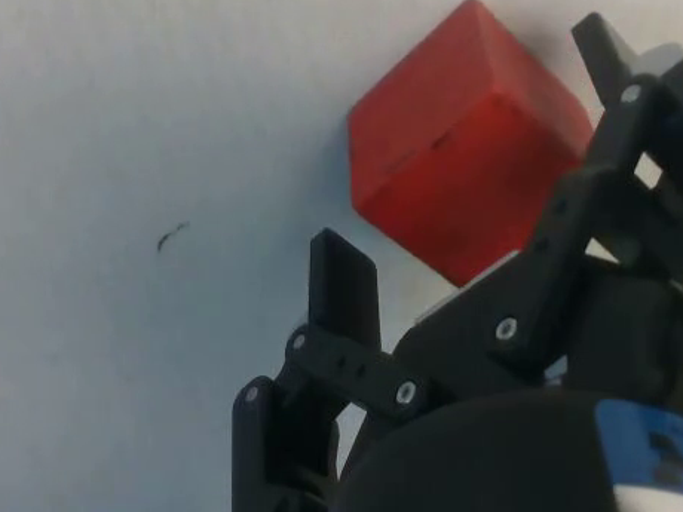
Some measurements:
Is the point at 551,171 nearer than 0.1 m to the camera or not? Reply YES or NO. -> NO
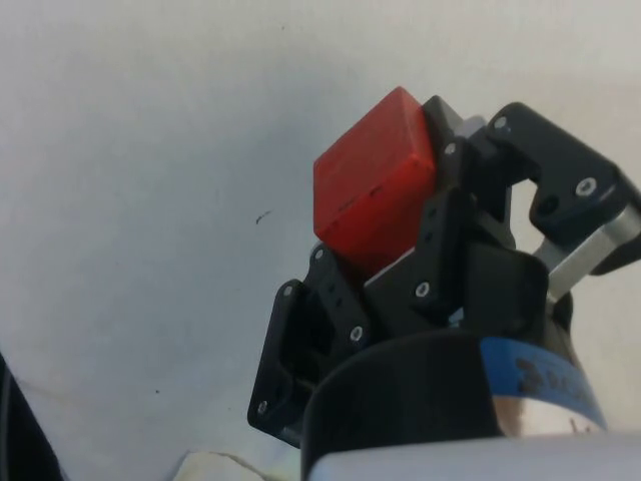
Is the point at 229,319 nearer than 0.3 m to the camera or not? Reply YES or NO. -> NO
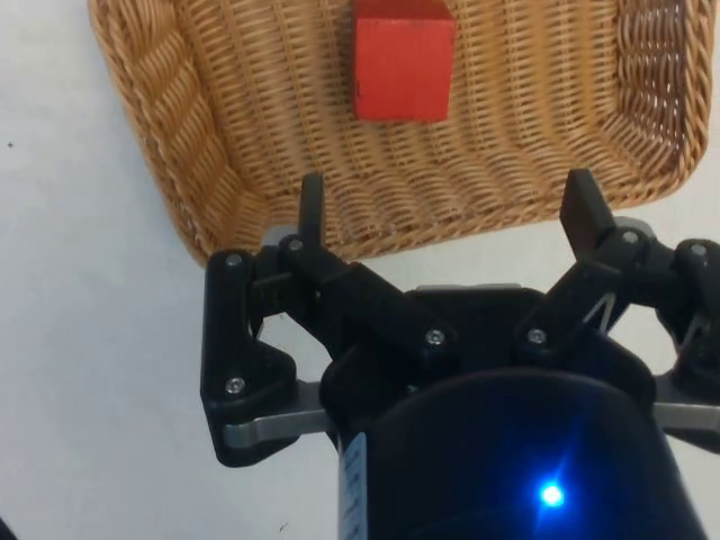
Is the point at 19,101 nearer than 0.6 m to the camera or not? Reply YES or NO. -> YES
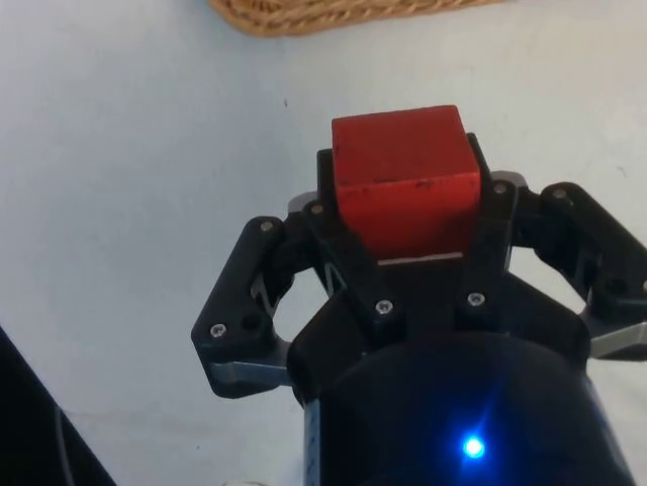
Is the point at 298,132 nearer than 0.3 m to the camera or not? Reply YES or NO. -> NO
